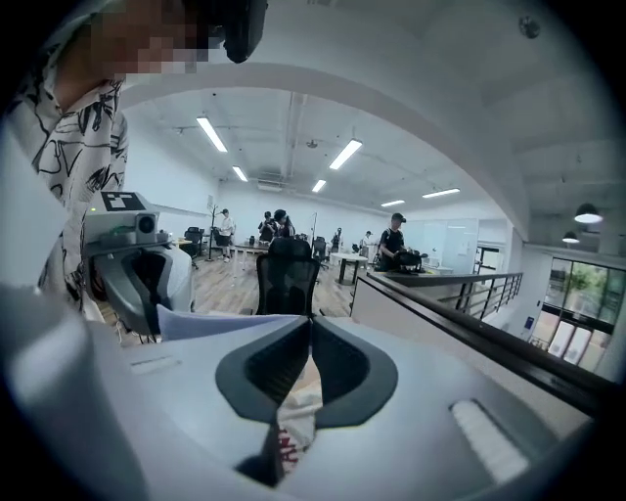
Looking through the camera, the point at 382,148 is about 297.6 centimetres away.
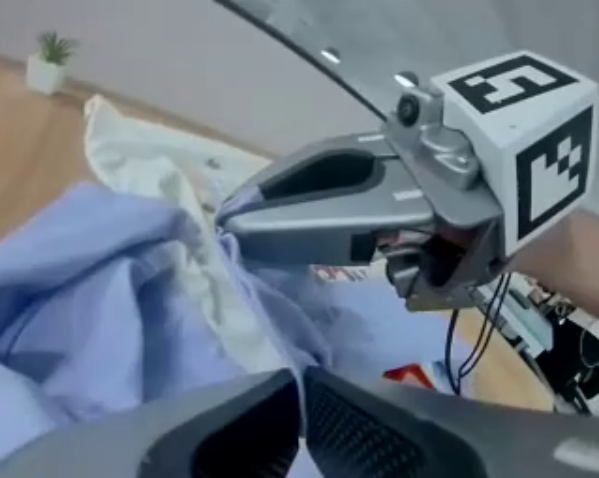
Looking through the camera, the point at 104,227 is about 14.3 centimetres away.
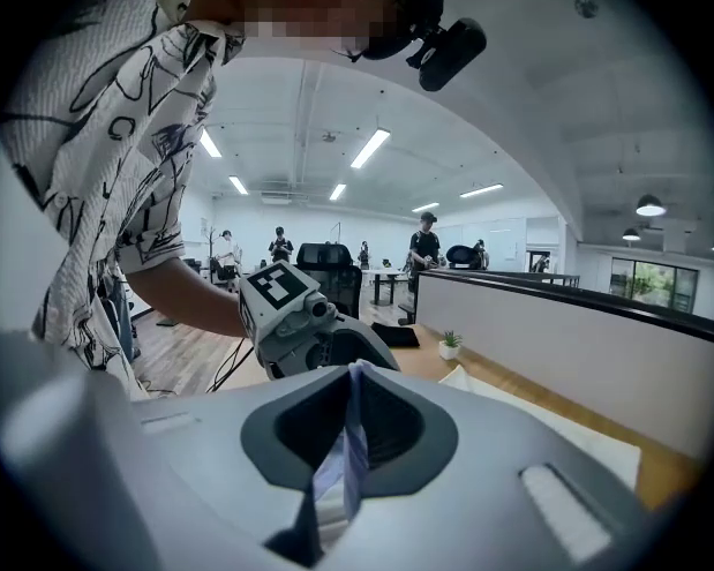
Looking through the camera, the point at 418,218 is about 583.7 centimetres away.
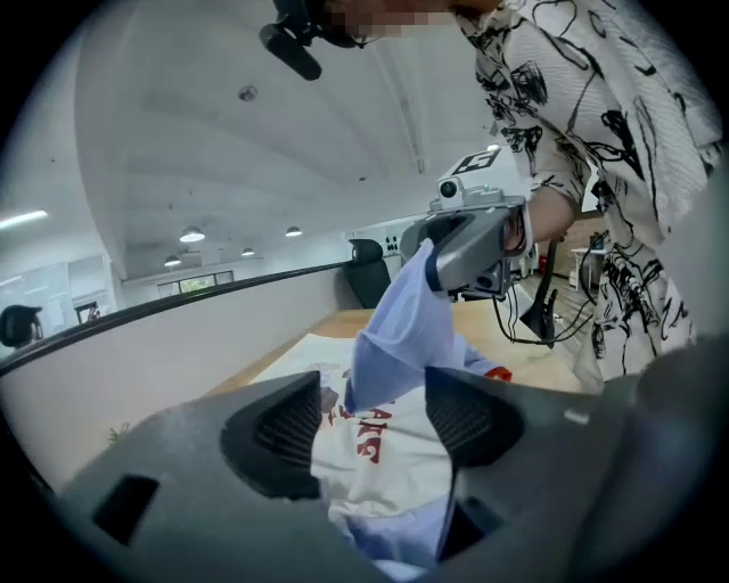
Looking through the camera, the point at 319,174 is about 395.3 centimetres away.
